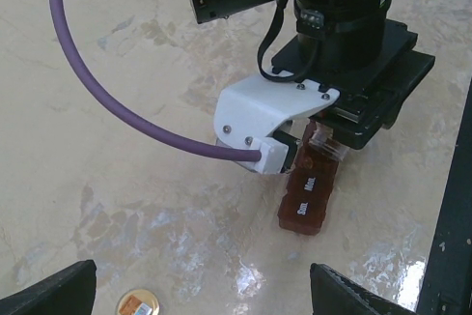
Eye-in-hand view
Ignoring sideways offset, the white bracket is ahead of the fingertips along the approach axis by twelve centimetres.
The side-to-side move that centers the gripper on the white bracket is three centimetres to the right.
